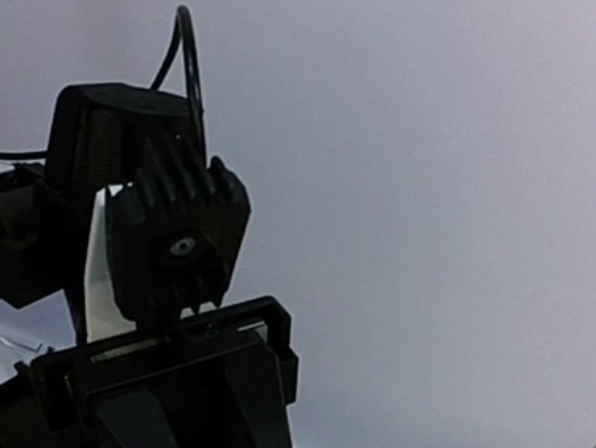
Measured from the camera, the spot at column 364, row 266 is 55.5 cm away.
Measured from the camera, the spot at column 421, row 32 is 46.2 cm away.
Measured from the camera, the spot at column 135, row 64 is 46.6 cm away.
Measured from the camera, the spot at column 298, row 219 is 53.1 cm away.
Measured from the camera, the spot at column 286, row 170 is 51.1 cm away.
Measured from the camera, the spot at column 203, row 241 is 14.1 cm away.
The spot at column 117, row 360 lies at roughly 17.4 cm from the camera.
